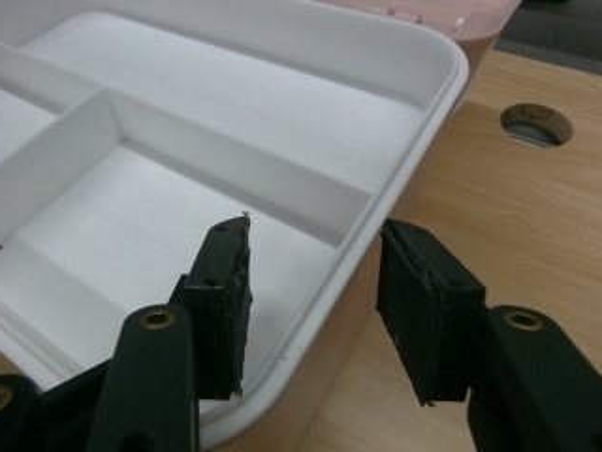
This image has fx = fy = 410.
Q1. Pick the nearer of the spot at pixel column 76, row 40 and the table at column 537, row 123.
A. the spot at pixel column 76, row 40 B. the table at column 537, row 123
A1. A. the spot at pixel column 76, row 40

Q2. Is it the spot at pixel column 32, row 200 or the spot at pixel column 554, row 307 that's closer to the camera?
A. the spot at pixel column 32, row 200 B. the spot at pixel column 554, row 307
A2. A. the spot at pixel column 32, row 200

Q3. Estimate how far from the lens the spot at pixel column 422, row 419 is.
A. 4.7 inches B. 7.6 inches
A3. B. 7.6 inches

